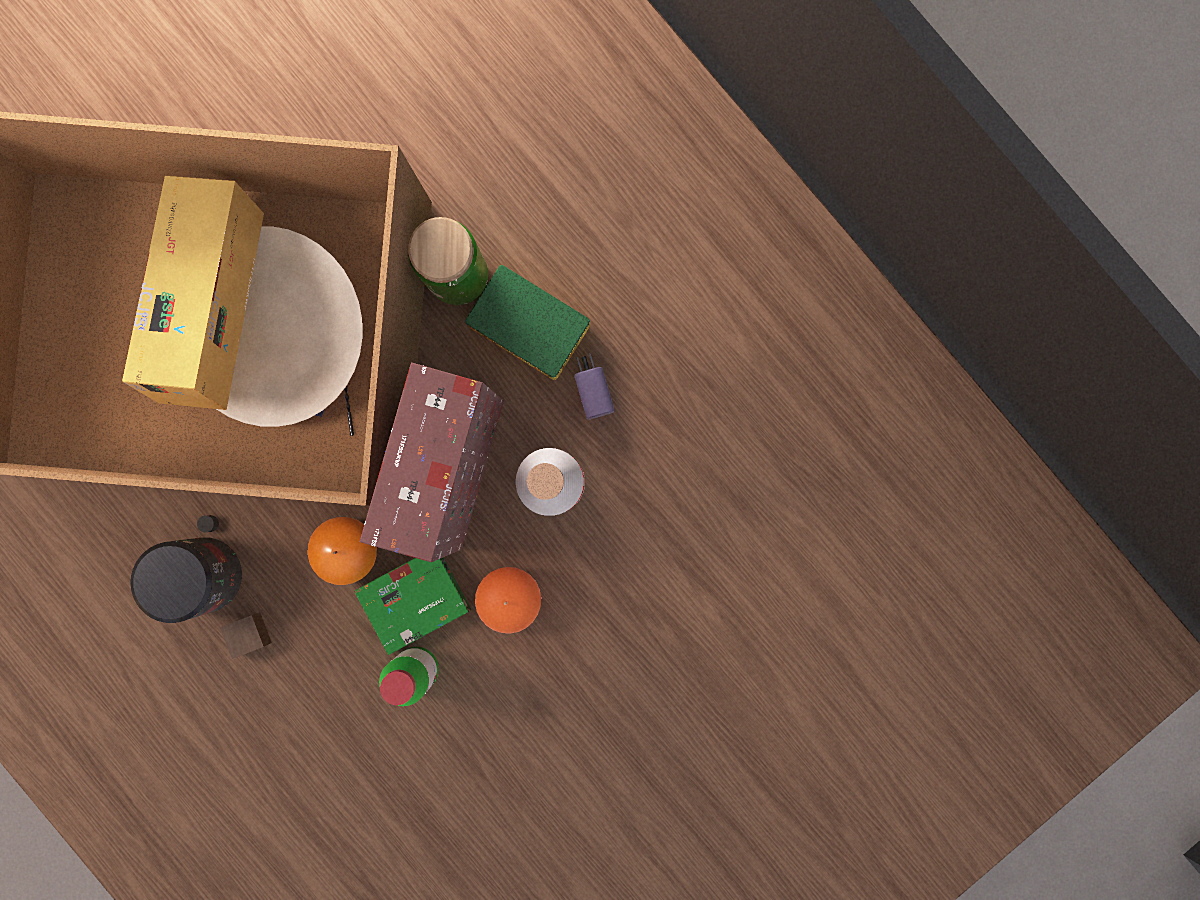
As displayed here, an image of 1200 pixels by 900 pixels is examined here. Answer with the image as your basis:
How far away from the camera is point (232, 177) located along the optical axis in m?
1.27

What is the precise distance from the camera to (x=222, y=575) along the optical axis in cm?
124.6

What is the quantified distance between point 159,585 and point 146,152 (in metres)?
0.39

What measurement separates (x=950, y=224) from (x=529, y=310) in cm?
40.6

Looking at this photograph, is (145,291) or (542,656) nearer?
(145,291)

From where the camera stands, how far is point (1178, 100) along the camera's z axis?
1949 millimetres

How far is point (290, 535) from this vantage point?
1.32 metres

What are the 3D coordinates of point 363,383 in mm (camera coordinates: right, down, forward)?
(-234, -66, 1319)

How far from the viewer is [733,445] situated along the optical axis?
1.32 metres

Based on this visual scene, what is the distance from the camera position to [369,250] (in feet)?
4.34

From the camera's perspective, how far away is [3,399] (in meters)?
1.30

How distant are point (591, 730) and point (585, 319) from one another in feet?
1.32

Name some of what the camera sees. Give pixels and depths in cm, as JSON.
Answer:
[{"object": "box", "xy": [194, 293], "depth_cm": 117.3}, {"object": "can", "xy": [185, 579], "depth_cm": 120.7}]

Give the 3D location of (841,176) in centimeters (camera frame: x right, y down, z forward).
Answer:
(22.7, -25.8, 125.6)

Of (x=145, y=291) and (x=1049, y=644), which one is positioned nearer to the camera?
(x=145, y=291)

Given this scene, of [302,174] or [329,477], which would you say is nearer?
[302,174]

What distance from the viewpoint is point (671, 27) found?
4.374 feet

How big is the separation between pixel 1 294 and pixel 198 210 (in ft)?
0.78
